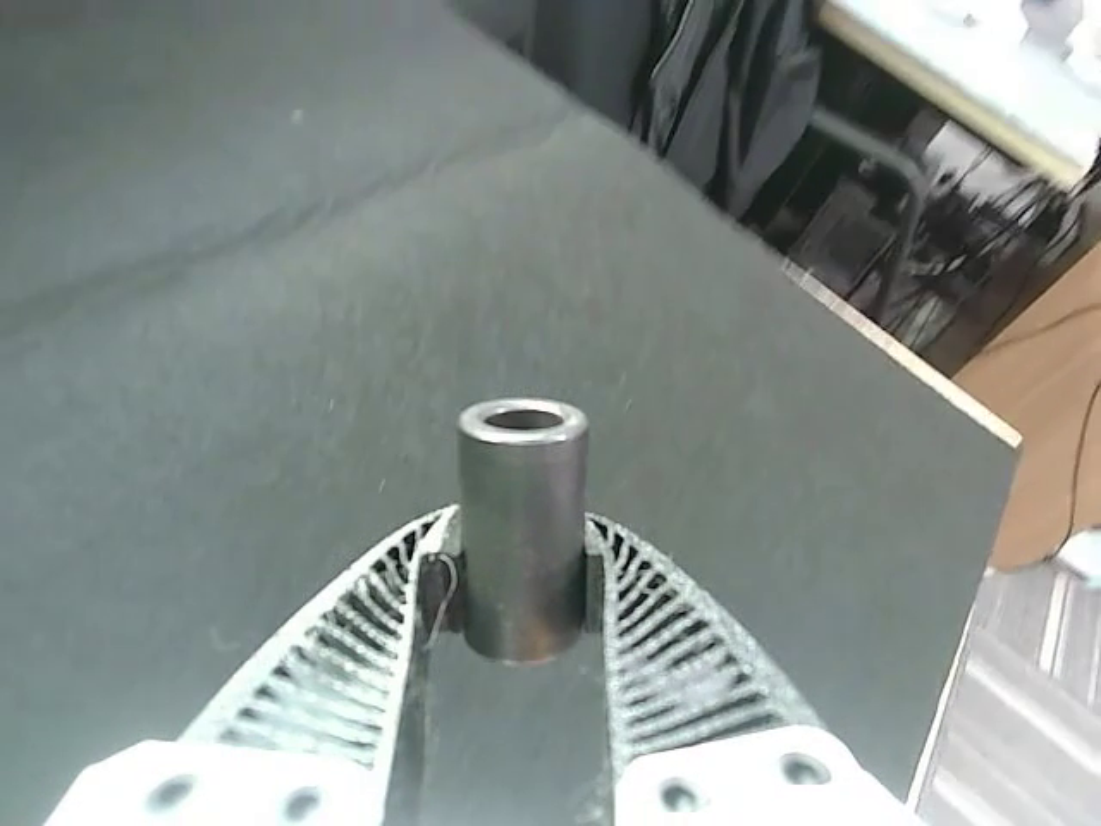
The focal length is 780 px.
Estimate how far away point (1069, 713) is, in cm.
111.7
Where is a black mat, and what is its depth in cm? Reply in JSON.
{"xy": [209, 345], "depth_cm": 27.1}
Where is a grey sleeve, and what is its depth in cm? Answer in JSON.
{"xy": [520, 499], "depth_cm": 11.6}
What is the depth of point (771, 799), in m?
0.07
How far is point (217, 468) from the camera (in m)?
0.24
